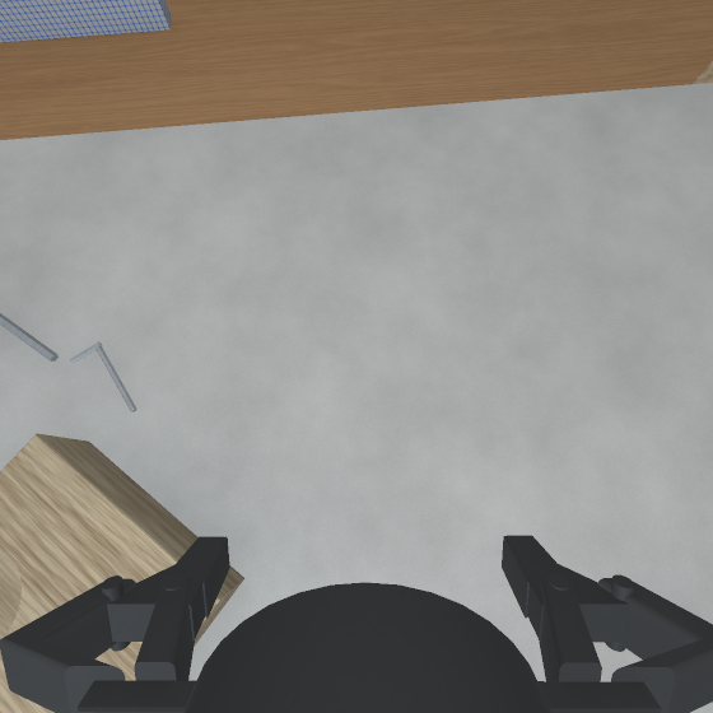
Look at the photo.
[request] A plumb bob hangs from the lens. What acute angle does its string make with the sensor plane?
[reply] approx. 74 degrees
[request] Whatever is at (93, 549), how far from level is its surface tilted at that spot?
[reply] approx. 0 degrees
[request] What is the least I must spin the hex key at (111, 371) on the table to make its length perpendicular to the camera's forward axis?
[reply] approx. 55 degrees
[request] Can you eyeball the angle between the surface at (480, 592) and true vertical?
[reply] approx. 90 degrees
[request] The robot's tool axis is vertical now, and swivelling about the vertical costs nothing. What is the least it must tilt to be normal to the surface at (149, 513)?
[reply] approx. 90 degrees
